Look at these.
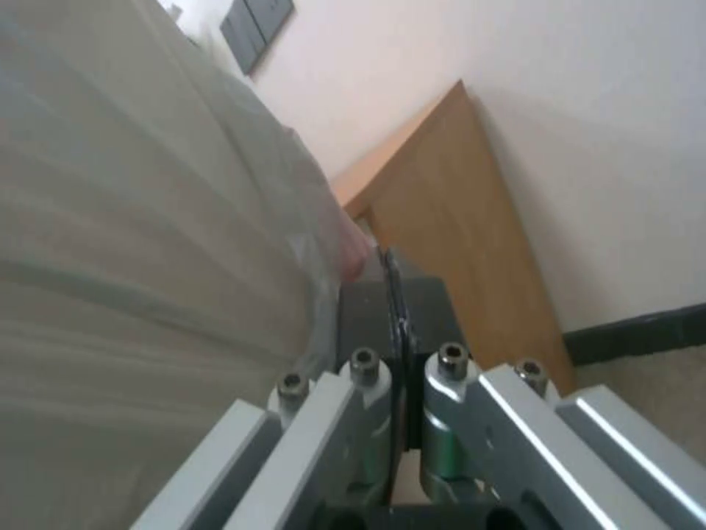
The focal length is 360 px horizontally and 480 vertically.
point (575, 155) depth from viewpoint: 53.0 cm.
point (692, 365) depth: 52.6 cm.
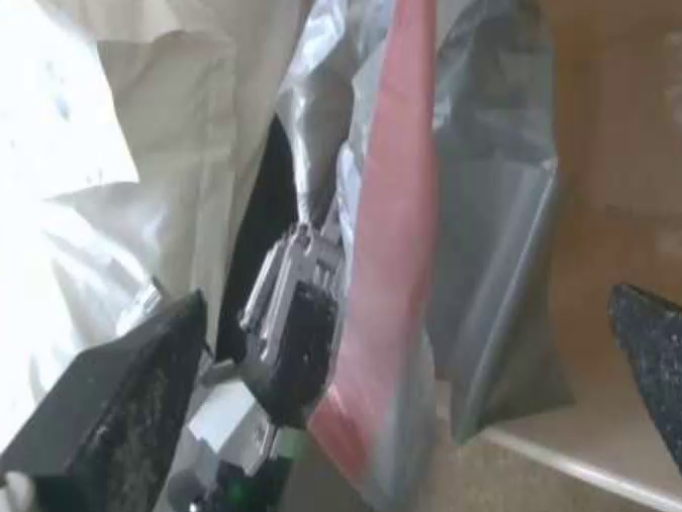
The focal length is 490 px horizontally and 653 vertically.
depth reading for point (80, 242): 36.7 cm.
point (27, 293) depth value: 36.3 cm.
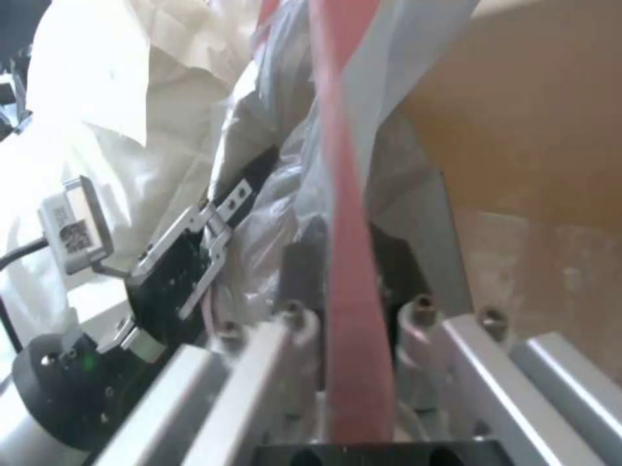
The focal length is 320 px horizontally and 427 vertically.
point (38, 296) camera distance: 40.8 cm.
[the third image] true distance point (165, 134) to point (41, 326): 25.3 cm.
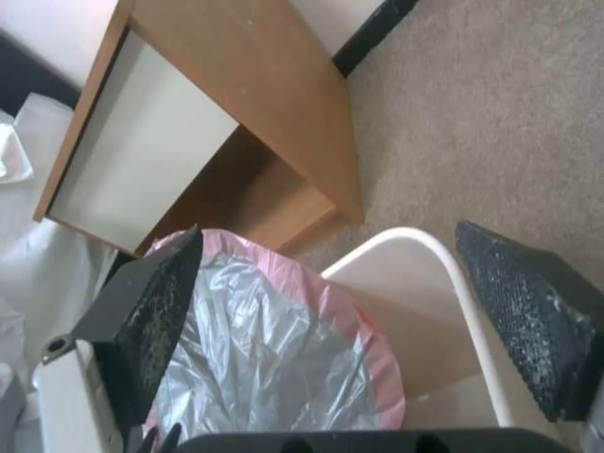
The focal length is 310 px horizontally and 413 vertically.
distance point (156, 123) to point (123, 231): 24.4 cm.
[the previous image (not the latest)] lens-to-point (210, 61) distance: 45.5 cm.
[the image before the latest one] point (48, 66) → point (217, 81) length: 22.0 cm.
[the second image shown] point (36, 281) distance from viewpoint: 36.3 cm.
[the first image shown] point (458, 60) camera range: 55.2 cm.
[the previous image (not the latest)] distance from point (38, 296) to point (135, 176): 16.7 cm.
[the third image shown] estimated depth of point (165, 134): 47.3 cm.
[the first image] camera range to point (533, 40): 49.5 cm.
